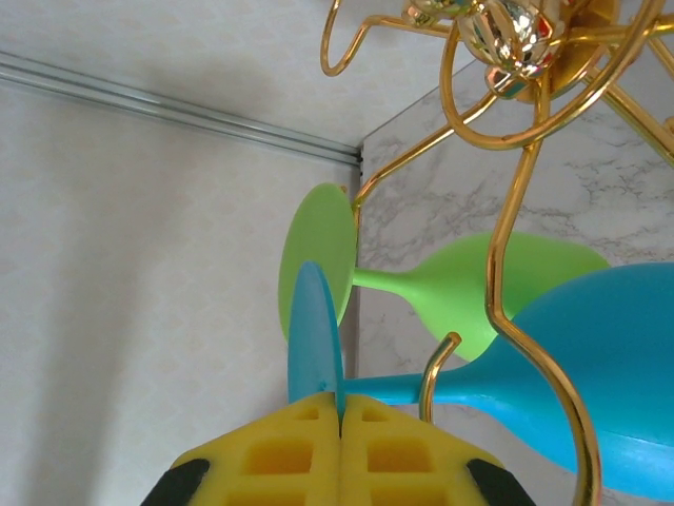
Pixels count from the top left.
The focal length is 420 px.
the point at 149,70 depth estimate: 59 cm
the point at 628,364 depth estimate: 11 cm
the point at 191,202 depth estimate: 69 cm
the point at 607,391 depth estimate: 11 cm
